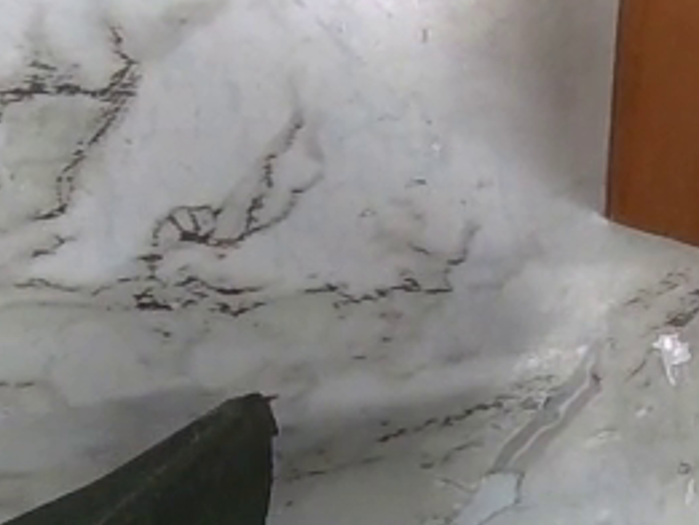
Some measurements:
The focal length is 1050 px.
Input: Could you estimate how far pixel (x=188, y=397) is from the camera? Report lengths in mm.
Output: 161
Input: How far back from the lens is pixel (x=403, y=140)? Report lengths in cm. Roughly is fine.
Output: 16
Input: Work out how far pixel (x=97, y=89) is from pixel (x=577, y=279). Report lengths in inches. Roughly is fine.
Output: 3
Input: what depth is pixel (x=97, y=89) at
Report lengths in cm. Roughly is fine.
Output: 15
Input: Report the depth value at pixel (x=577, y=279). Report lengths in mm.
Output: 173
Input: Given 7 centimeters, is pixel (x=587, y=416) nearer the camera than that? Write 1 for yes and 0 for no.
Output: 0
